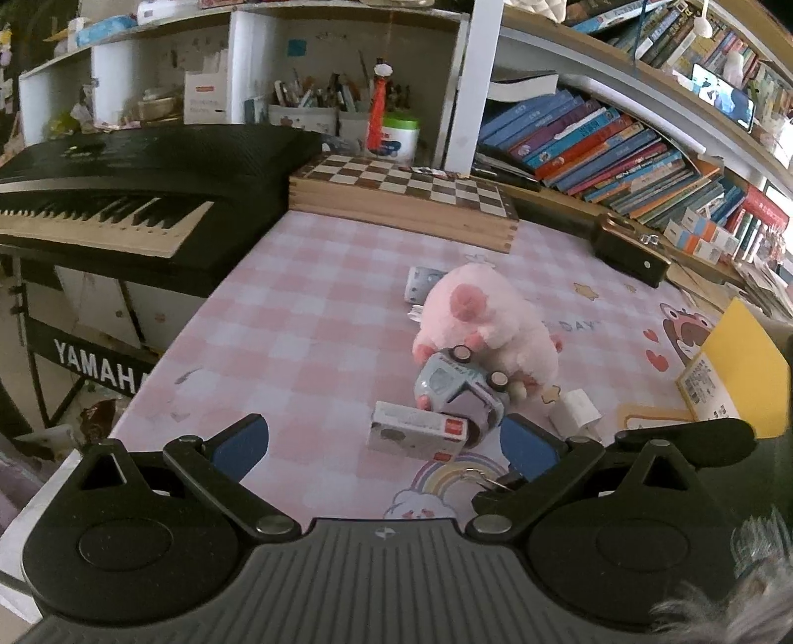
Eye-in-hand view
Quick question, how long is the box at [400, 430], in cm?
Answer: It's about 5.5 centimeters long.
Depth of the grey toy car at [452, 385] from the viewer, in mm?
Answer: About 221 millimeters.
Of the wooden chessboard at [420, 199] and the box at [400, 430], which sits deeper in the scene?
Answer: I'd go with the wooden chessboard.
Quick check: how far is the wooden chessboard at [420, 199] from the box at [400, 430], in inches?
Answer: Just about 12.1 inches.
